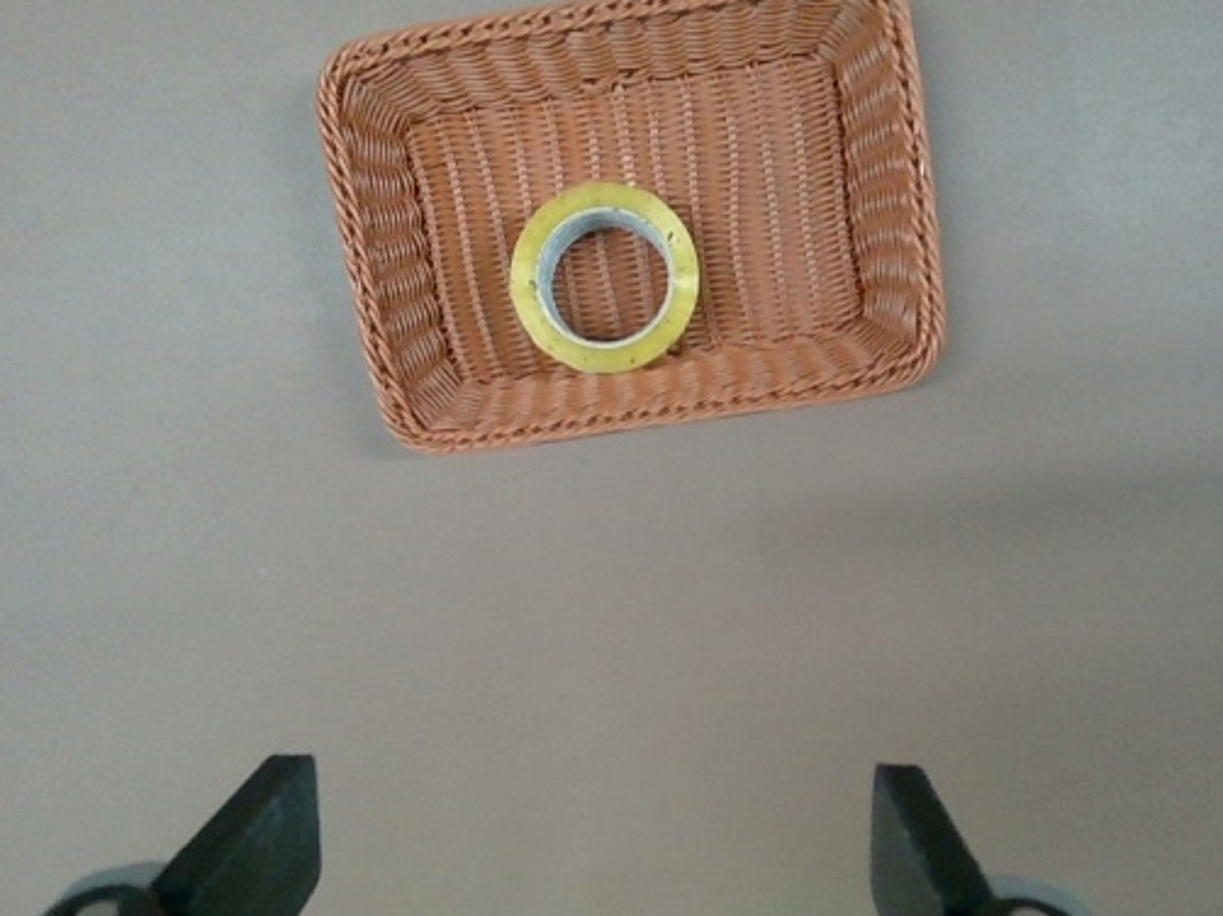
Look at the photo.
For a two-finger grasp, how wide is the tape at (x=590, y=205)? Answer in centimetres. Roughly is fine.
Something like 11cm.
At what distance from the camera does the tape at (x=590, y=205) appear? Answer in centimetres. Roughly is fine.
It's roughly 55cm from the lens.
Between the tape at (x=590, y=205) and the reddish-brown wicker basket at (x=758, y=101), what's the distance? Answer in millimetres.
Roughly 134mm in a straight line.
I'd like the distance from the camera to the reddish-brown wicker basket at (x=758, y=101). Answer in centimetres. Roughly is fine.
59cm, roughly.
